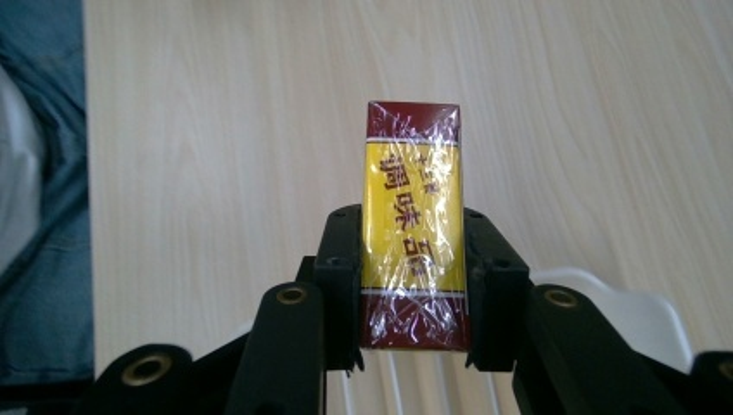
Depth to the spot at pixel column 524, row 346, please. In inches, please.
3 in.
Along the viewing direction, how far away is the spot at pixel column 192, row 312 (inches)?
10 in.
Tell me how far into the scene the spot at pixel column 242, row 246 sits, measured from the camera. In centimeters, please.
27 cm.
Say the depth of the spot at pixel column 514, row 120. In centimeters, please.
30 cm.
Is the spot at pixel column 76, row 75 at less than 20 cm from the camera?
No.
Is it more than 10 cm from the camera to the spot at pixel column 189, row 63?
Yes.
